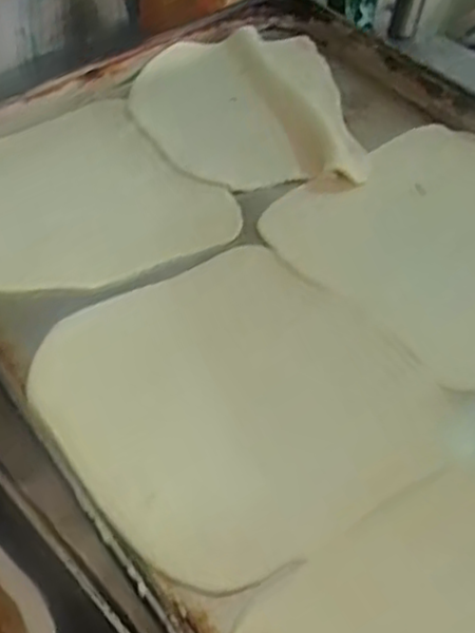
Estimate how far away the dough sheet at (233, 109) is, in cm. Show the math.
Edge pixels: (129, 109), (342, 109)
Actual size ≈ 16.4 cm
Apparent size = 342 - 129 = 213 px
Focal length ≈ 770 px
Depth = focal length · actual size / apparent size = 770 · 16.4 / 213 = 59.3 cm
